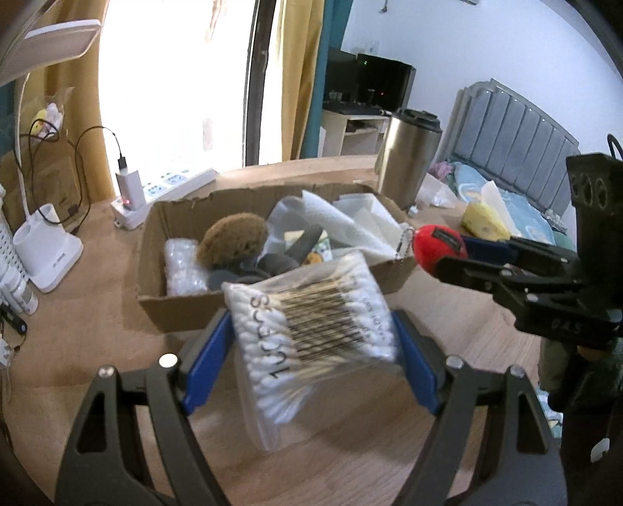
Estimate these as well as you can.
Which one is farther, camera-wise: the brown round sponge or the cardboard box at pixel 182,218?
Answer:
the cardboard box
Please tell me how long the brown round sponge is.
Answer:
about 6.7 cm
